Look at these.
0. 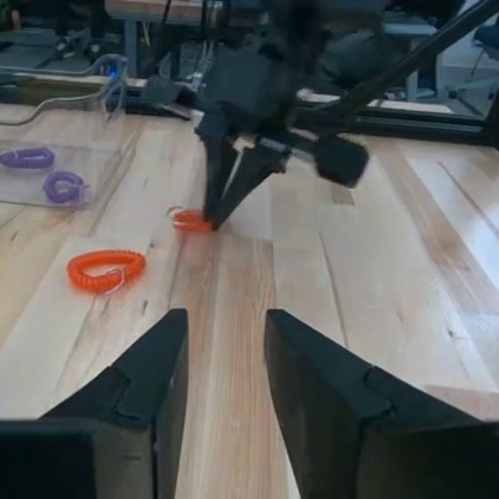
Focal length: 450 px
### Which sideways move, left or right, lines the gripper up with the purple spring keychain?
left

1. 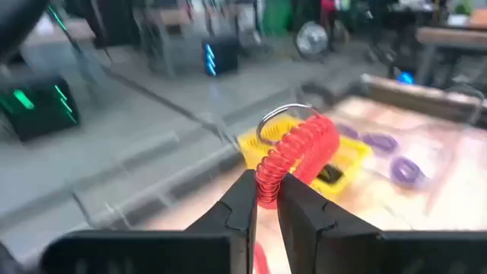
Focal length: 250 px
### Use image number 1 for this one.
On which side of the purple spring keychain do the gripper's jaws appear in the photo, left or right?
left

